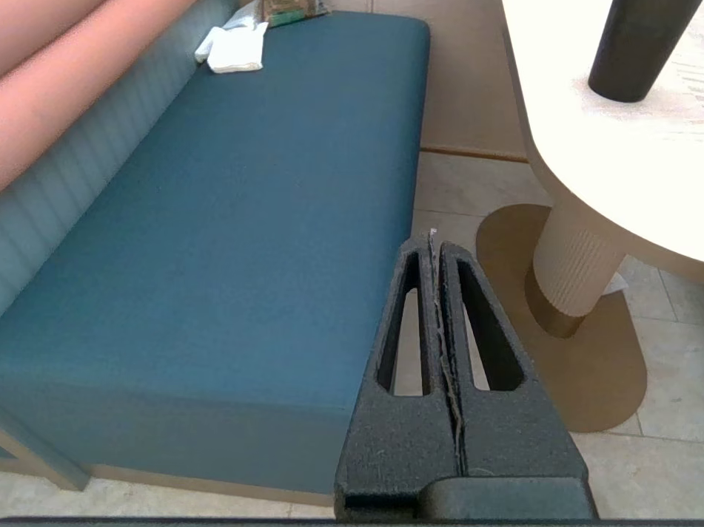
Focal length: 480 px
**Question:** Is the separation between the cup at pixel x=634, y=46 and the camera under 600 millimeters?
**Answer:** yes

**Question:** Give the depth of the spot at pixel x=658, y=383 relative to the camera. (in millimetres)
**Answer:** 1041

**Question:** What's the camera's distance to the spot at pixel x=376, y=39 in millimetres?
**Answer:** 1163

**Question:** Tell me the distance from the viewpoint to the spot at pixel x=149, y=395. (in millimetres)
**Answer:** 545

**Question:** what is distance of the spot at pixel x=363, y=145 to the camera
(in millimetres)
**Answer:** 865

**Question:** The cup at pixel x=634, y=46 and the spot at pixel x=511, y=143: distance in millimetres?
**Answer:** 1133

